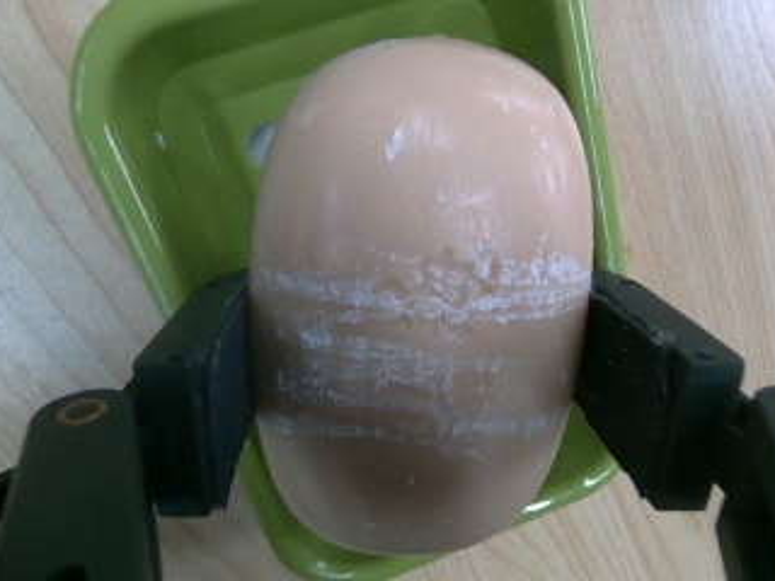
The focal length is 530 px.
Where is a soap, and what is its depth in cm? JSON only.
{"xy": [422, 291], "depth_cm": 7.1}
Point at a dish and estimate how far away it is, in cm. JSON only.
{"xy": [131, 134], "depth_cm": 8.9}
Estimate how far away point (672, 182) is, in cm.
15.2
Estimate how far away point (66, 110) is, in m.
0.115
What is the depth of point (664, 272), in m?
0.159
